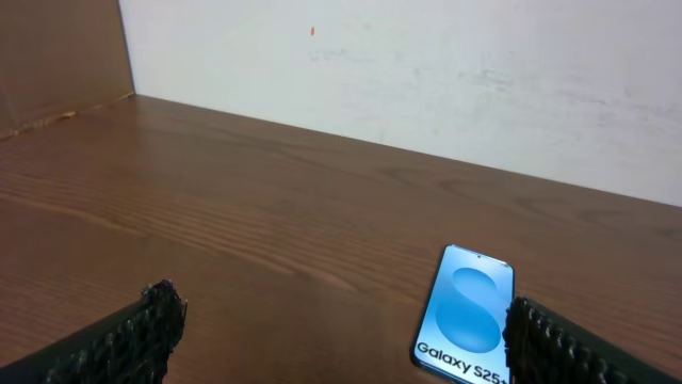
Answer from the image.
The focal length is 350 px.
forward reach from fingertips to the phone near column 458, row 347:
12.4 cm
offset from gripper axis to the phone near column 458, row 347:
Right: 9.3 cm, down: 16.2 cm
